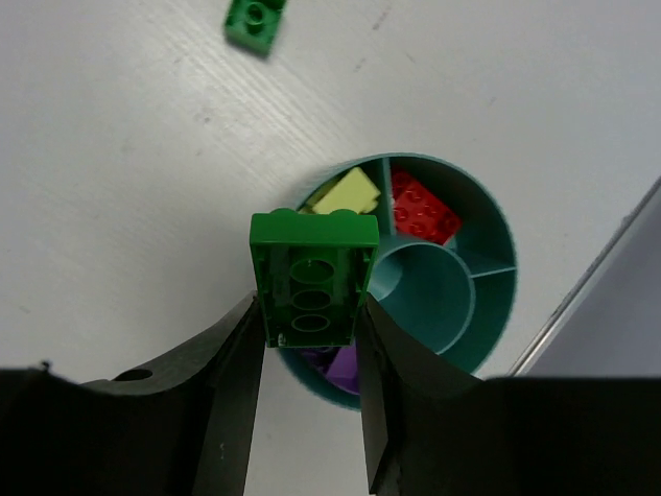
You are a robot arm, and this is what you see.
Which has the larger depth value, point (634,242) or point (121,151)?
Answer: point (634,242)
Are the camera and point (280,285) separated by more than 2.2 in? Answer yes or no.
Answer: yes
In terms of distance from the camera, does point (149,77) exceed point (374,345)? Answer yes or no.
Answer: yes
